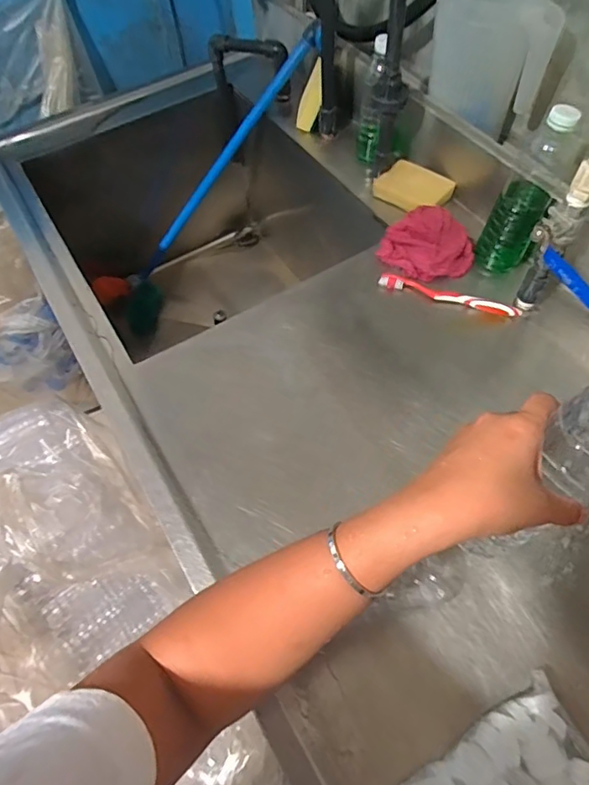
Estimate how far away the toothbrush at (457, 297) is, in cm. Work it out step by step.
Edge pixels: (378, 278), (520, 315)
Actual size across the line of sight ≈ 19.4 cm
Size in pixels = √((520 - 378)² + (315 - 278)²) = 147 px
Focal length ≈ 510 px
Depth = focal length × actual size / size in pixels = 510 × 19.4 / 147 = 67.3 cm
